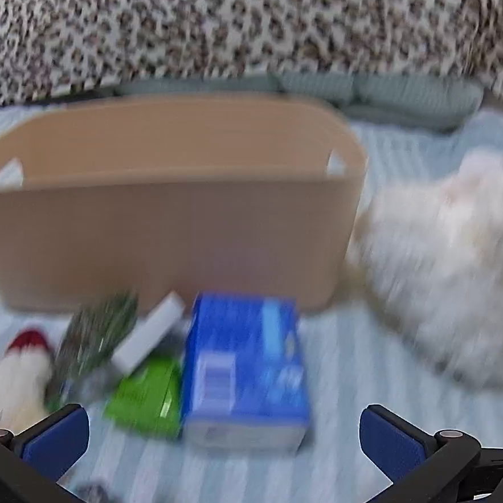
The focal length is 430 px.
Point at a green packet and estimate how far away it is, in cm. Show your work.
Location: (147, 395)
Edges: (142, 435), (143, 363)
Apparent size = √((143 − 142)² + (435 − 363)²) = 72 px
True size ≈ 4.4 cm
Distance = focal length × true size / apparent size = 430 × 4.4 / 72 = 26.3 cm
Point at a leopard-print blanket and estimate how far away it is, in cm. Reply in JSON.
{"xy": [210, 13], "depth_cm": 57.4}
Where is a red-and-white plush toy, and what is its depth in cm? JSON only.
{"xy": [16, 378], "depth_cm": 19.9}
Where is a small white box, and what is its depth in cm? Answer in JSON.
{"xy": [150, 335], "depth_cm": 26.0}
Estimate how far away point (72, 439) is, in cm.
11.4
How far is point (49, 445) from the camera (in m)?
0.101
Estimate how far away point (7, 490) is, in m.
0.068
